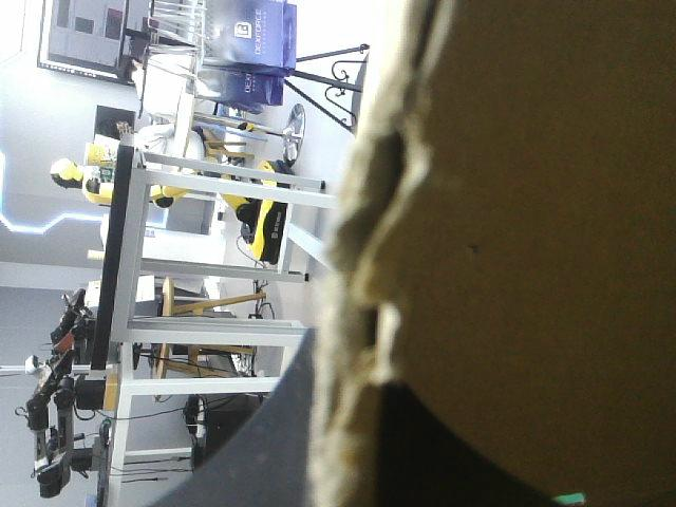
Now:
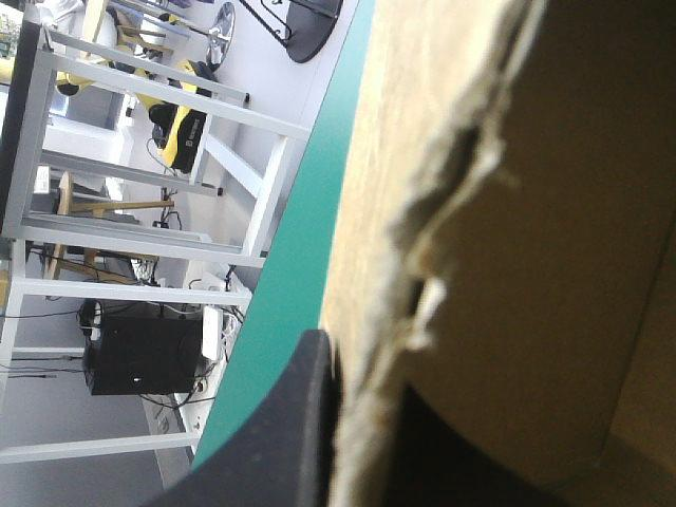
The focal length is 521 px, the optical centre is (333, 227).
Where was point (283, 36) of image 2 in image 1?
[349, 123]
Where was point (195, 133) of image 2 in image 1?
[279, 225]
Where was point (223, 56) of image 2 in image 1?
[298, 152]
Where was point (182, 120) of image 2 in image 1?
[266, 215]
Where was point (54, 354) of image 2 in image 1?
[164, 455]
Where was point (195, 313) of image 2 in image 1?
hidden
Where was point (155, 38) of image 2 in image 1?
[238, 147]
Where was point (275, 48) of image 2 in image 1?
[343, 136]
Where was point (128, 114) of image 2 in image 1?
[219, 218]
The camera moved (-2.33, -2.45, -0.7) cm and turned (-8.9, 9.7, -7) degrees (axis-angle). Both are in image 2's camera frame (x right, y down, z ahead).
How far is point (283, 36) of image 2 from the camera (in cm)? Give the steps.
In image 1: (349, 123)
Lens distortion: small
Corrected for the turn = (349, 123) rotated by (8.9, -9.7, 7) degrees = (278, 32)
Parallax in x = 278 - 283 = -5 px, too small to triangulate
Depth ≈ 259.8 cm
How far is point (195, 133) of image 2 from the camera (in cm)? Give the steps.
In image 1: (279, 225)
Lens distortion: small
Corrected for the turn = (279, 225) rotated by (8.9, -9.7, 7) degrees = (192, 129)
Parallax in y = 129 - 133 = -4 px, too small to triangulate
Depth ≈ 321.1 cm
